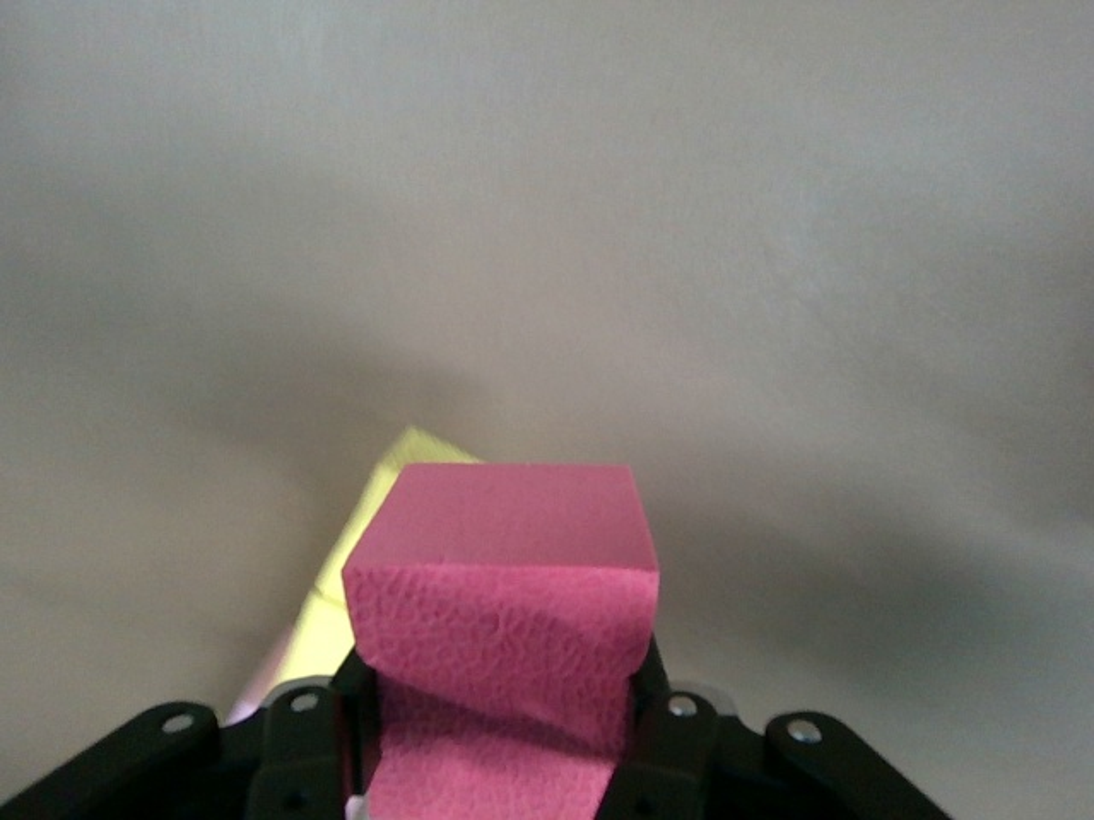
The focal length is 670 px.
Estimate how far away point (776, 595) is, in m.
0.33
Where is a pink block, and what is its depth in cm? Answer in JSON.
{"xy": [499, 579], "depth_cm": 12.1}
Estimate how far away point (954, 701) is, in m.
0.34
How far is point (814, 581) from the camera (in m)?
0.33
